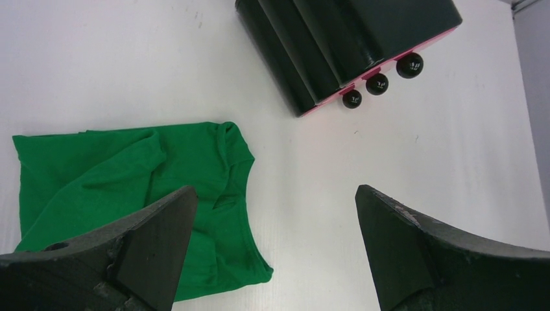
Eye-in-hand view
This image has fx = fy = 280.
Depth to the spot at pixel x=469, y=114, please.
58.8 cm
Camera-wise, the spot at pixel x=291, y=288 or the spot at pixel x=41, y=214, which is closer?
the spot at pixel x=41, y=214
What is the distance between the camera and the spot at pixel x=4, y=160?
29.8 cm
Check whether the spot at pixel x=115, y=170 lies at a greater depth than the spot at pixel x=466, y=14.
no
What is the Euclidean distance between the spot at pixel x=469, y=114 and the spot at pixel x=41, y=214?
72.0 cm
